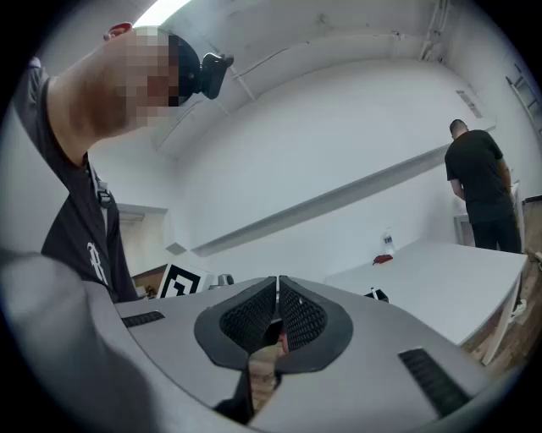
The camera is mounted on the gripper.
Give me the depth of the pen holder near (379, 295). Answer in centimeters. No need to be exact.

That's 37 centimeters.

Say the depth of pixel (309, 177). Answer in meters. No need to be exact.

Estimated at 0.93 meters.

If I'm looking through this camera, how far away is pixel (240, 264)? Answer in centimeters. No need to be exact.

About 124 centimeters from the camera.

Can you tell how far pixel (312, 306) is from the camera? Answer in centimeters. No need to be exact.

6 centimeters, roughly.

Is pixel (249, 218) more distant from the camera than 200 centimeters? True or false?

False.

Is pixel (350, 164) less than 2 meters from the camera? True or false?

True.

